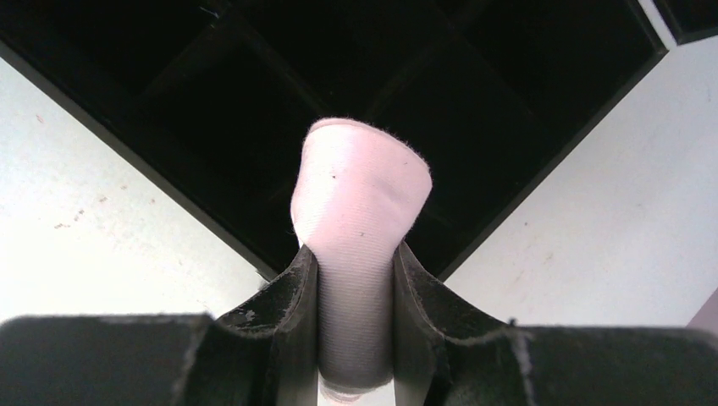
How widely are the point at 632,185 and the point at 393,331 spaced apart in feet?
0.98

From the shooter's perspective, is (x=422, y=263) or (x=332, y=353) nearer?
(x=332, y=353)

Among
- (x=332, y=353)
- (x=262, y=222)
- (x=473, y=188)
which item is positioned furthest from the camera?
(x=473, y=188)

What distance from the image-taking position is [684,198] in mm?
319

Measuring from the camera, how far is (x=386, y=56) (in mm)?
198

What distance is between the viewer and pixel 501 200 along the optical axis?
0.687 ft

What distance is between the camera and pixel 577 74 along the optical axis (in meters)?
0.20

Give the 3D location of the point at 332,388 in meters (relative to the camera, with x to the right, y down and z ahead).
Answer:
(-0.009, 0.058, 0.114)

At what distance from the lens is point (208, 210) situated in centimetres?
17.3

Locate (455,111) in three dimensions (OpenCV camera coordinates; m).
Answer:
(0.053, -0.052, 0.208)

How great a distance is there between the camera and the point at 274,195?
19.9cm

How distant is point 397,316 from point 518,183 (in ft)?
0.47

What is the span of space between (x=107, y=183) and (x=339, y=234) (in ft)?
0.63

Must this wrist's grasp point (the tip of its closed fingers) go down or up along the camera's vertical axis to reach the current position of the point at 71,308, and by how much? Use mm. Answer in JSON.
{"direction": "down", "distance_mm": 53}

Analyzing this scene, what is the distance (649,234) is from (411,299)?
337mm

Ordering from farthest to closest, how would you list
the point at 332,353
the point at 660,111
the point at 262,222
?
the point at 660,111, the point at 262,222, the point at 332,353

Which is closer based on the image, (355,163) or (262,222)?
(355,163)

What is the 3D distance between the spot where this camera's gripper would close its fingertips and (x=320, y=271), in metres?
0.04

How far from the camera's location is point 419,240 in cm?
21.1

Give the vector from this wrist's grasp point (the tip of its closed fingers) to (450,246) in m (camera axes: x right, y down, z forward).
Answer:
(0.052, 0.008, 0.059)

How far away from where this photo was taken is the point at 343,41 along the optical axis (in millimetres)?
193

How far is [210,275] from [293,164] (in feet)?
0.36

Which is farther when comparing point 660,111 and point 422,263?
point 660,111

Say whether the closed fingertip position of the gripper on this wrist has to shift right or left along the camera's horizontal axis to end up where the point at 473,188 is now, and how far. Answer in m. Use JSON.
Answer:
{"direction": "right", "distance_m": 0.066}

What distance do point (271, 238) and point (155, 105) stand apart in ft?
0.28

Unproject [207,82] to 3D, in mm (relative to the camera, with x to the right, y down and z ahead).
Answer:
(-79, -61, 184)

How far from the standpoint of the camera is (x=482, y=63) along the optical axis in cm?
20.4
